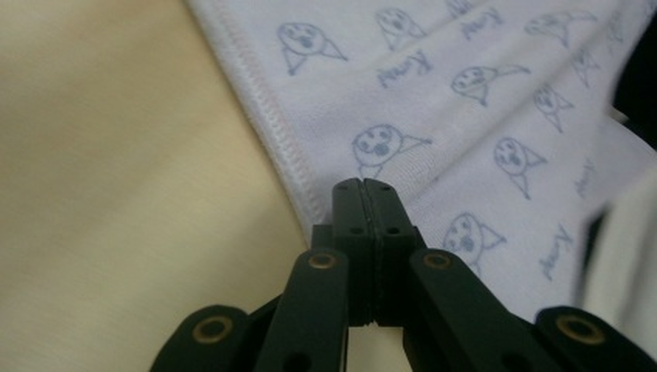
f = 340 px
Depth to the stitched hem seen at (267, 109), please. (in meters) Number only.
0.135
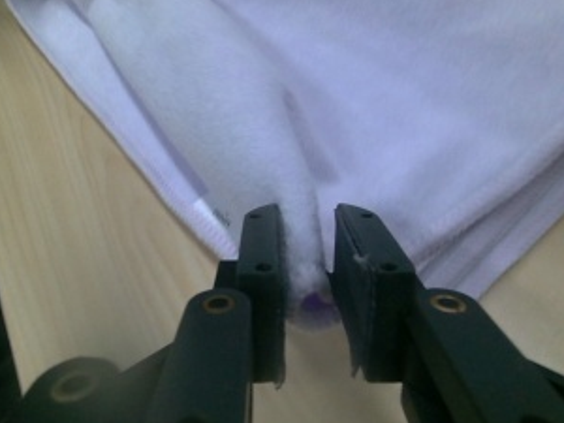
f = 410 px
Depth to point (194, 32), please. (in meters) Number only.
0.182
